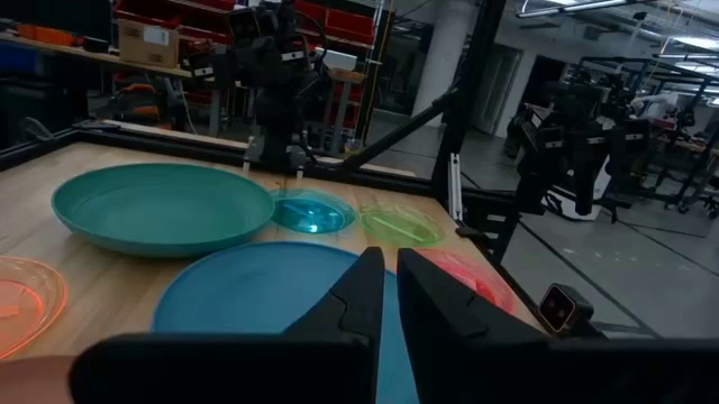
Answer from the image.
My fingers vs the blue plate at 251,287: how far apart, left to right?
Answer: 12.8 centimetres left.
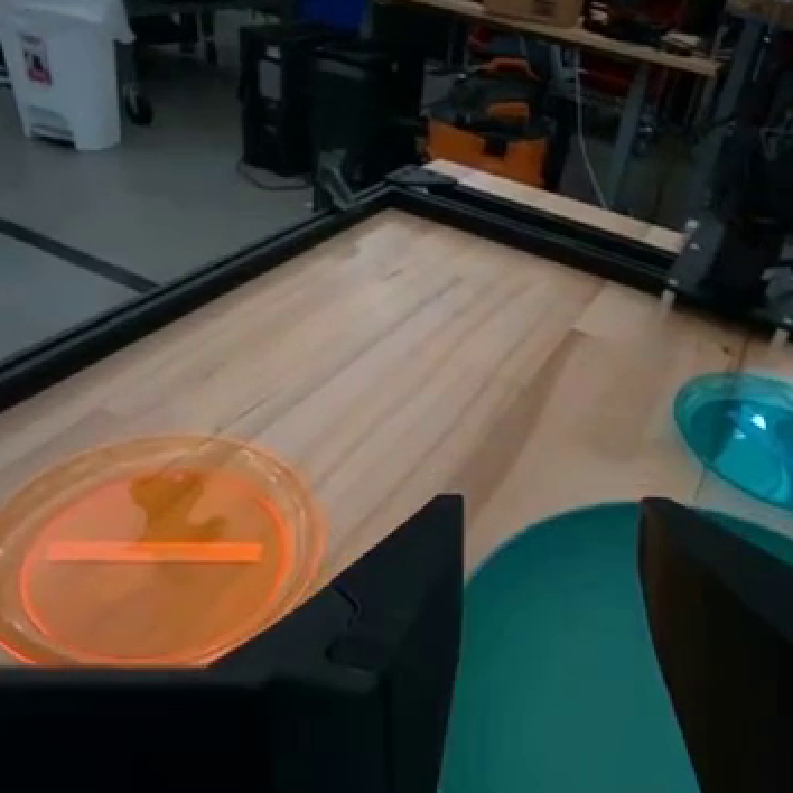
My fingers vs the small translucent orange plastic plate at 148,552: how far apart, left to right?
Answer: 18.6 centimetres left.
